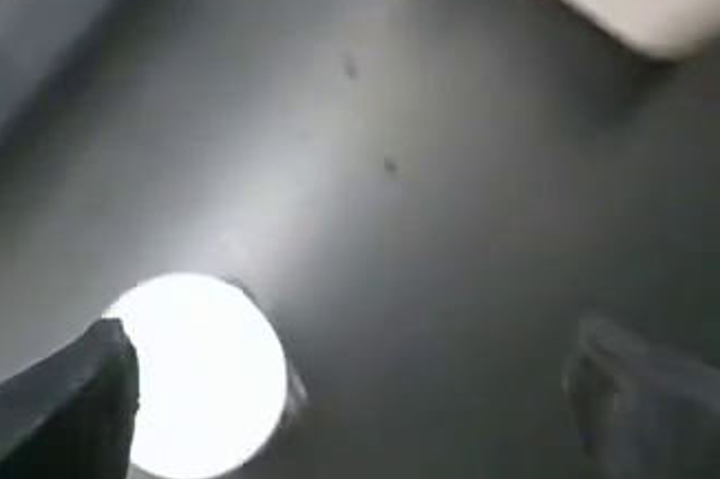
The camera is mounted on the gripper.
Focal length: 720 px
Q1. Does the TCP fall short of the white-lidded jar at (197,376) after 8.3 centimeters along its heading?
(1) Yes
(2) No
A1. 2

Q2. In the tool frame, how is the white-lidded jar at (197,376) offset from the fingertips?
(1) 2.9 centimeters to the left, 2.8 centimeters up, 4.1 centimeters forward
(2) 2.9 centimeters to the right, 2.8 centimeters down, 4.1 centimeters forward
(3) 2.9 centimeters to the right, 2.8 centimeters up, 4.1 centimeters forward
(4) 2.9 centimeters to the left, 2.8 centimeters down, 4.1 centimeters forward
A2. 4

